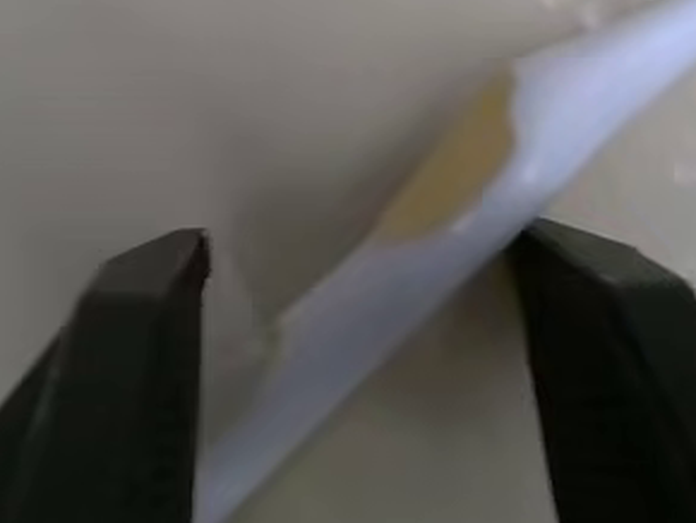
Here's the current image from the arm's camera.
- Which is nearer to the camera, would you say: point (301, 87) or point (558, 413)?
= point (558, 413)
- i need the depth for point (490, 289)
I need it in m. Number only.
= 0.097
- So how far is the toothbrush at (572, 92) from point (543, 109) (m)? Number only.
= 0.003
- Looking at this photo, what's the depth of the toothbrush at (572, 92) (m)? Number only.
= 0.089
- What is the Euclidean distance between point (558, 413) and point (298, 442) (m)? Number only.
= 0.025
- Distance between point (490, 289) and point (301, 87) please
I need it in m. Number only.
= 0.030
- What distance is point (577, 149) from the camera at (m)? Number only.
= 0.091
